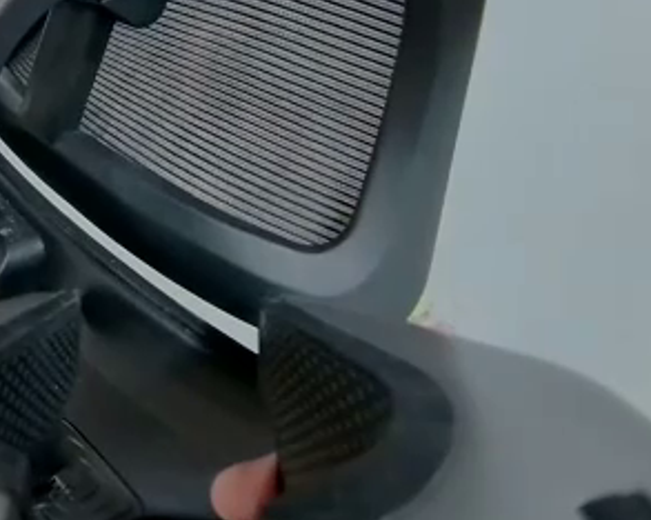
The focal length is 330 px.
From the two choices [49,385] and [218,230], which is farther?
[218,230]

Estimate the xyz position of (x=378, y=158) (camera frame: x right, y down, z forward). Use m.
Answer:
(0.018, -0.031, 0.110)

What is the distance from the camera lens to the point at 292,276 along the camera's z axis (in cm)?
11.0

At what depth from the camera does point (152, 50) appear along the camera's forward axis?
0.083 m

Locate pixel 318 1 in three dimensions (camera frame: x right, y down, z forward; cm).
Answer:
(0.5, -7.8, 8.8)

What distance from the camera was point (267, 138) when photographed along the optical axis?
0.102 meters

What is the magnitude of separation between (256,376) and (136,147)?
0.082m

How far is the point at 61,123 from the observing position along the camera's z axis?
0.082 m

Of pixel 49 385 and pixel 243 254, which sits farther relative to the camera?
pixel 243 254

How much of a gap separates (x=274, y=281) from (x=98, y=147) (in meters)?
0.073

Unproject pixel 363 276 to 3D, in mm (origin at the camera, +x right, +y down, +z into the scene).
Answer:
(12, 5, 122)

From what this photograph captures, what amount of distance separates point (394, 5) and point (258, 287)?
0.324 feet

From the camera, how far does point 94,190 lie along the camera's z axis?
88mm

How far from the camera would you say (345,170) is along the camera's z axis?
0.359 ft

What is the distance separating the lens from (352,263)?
11.8cm

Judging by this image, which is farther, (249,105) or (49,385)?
(249,105)

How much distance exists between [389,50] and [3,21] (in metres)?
0.130

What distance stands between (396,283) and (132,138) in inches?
4.19

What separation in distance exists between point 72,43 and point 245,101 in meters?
0.063

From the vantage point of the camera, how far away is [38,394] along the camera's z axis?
2.46 inches

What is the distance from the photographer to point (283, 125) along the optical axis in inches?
3.98
